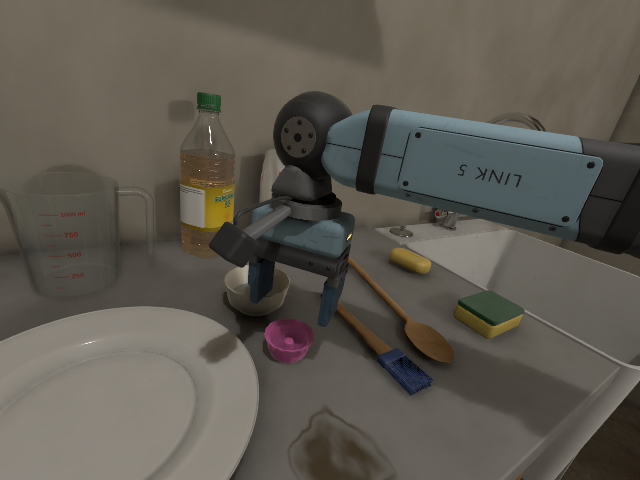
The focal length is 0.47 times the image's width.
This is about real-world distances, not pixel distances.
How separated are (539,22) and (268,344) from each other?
3.987 ft

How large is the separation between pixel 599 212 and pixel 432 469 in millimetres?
246

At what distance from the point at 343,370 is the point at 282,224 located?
0.19 metres

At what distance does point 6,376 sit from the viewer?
28.0 centimetres

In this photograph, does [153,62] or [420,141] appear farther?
[153,62]

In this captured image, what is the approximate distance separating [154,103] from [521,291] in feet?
3.95

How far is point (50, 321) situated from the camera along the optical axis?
37.4 centimetres

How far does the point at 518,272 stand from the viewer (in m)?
1.10

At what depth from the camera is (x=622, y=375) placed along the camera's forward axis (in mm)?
482

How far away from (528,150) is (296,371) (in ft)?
1.00

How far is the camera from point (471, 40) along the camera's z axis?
2.734ft

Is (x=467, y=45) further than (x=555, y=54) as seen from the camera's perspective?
No

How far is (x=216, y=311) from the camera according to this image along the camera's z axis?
43.6 cm

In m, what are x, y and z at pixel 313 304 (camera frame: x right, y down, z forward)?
(-0.010, 0.100, 0.487)

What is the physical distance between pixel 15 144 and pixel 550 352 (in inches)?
32.74

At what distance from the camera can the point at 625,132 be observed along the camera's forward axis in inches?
60.39

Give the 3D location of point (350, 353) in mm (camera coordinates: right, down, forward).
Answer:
(39, 144, 398)

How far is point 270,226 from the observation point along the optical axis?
0.26 metres

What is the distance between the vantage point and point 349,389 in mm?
345

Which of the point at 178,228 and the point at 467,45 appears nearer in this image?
the point at 178,228

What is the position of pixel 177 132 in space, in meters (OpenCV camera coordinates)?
(-0.251, -0.189, 0.553)

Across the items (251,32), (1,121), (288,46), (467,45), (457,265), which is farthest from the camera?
(457,265)

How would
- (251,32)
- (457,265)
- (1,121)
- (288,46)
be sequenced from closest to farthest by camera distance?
(1,121), (251,32), (288,46), (457,265)
